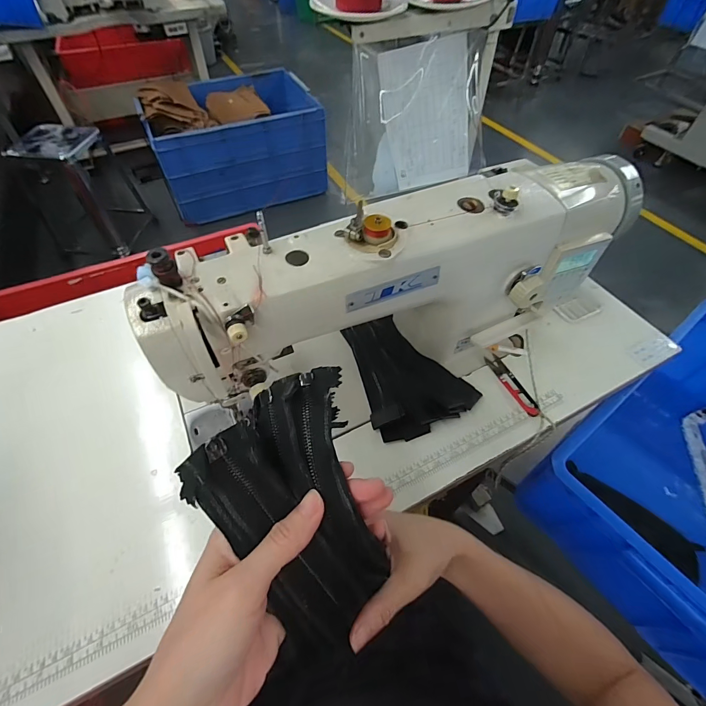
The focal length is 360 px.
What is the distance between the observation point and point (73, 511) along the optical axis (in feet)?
1.38

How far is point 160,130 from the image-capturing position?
181.2 centimetres

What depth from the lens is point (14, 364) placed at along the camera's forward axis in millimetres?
538

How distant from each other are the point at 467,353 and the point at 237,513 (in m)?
0.42

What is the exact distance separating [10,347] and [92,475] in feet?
0.90

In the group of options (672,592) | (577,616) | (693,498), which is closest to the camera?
(577,616)

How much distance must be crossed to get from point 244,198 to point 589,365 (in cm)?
192.6

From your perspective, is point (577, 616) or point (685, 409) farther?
point (685, 409)

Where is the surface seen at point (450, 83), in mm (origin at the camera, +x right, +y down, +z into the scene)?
(165, -455, 615)

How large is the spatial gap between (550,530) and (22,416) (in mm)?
802

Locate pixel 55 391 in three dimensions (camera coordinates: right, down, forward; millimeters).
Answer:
(-420, 55, 515)

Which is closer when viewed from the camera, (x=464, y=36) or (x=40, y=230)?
(x=464, y=36)

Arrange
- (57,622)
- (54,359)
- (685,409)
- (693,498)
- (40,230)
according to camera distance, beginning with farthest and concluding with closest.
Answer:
(40,230) → (685,409) → (693,498) → (54,359) → (57,622)

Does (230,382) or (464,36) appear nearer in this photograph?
(230,382)

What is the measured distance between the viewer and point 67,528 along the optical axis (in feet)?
1.35

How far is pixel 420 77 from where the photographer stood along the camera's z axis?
60.7 centimetres

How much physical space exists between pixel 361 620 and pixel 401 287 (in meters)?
0.27

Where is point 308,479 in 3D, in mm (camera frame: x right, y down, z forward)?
(-25, 72, 209)

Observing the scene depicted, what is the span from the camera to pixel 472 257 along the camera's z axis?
1.344ft

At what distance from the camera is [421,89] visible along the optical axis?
2.029ft

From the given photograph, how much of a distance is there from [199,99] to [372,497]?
260.1 centimetres

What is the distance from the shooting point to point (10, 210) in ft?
5.16

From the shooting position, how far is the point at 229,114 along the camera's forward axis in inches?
83.18
